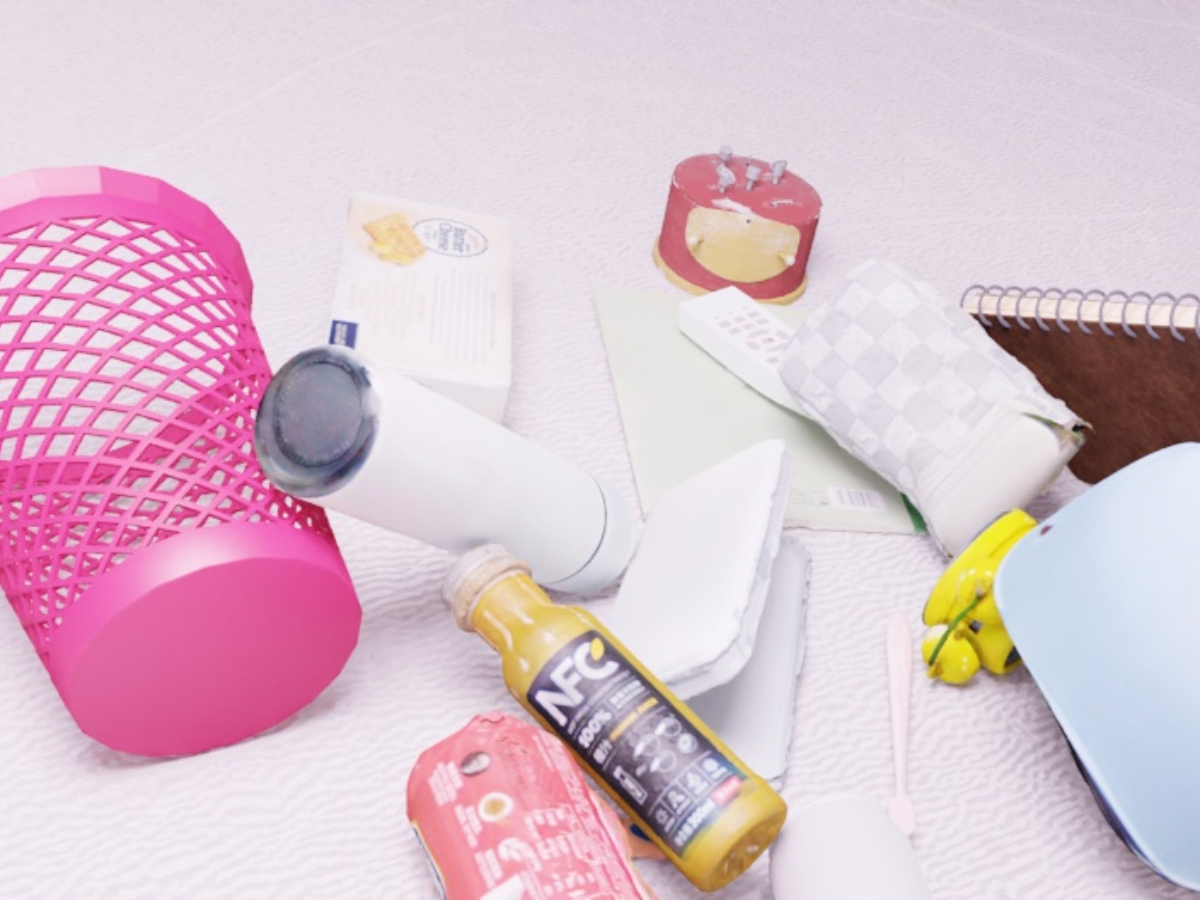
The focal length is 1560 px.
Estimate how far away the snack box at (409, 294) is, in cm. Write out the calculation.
Edges: (355, 195), (500, 421)
Physical size across the view ~ 16.1 cm
Size in pixels = sqrt((500 - 355)**2 + (421 - 195)**2) = 269 px
Depth = focal length * physical size / size in pixels = 1560 * 16.1 / 269 = 93.4 cm
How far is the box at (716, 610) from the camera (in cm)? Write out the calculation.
Edges: (777, 439), (755, 772)
Physical size across the view ~ 17.5 cm
Size in pixels = sqrt((777 - 755)**2 + (772 - 439)**2) = 334 px
Depth = focal length * physical size / size in pixels = 1560 * 17.5 / 334 = 81.7 cm
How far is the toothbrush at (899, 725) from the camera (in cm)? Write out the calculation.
Edges: (900, 614), (900, 832)
Physical size across the view ~ 11.3 cm
Size in pixels = 832 - 614 = 218 px
Depth = focal length * physical size / size in pixels = 1560 * 11.3 / 218 = 80.9 cm
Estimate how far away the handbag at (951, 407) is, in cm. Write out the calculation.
Edges: (825, 300), (1029, 503)
Physical size across the view ~ 17.3 cm
Size in pixels = sqrt((1029 - 825)**2 + (503 - 300)**2) = 288 px
Depth = focal length * physical size / size in pixels = 1560 * 17.3 / 288 = 93.7 cm
